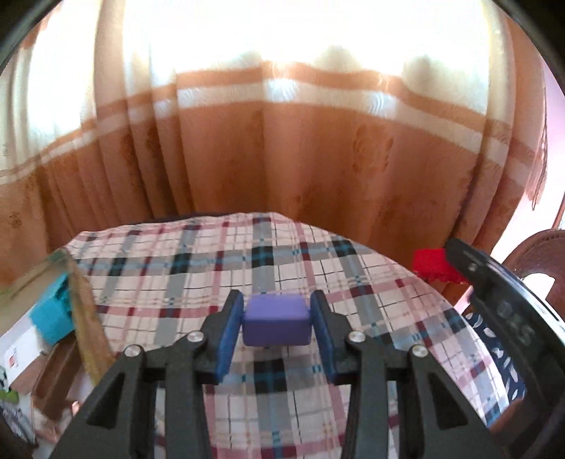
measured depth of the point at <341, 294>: 0.170 m
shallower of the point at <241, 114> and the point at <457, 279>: The point at <457, 279>
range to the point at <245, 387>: 0.119 m
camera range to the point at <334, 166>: 0.341 m
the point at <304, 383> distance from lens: 0.121 m
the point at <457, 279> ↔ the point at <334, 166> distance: 0.278 m
